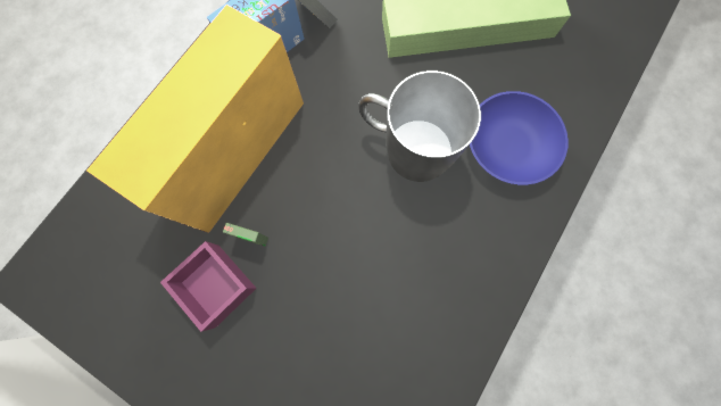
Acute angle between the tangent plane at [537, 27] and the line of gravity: 0°
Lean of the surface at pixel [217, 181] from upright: 0°
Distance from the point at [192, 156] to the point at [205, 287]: 19cm
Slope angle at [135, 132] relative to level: 0°
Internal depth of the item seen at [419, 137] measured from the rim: 12cm
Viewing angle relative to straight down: 11°
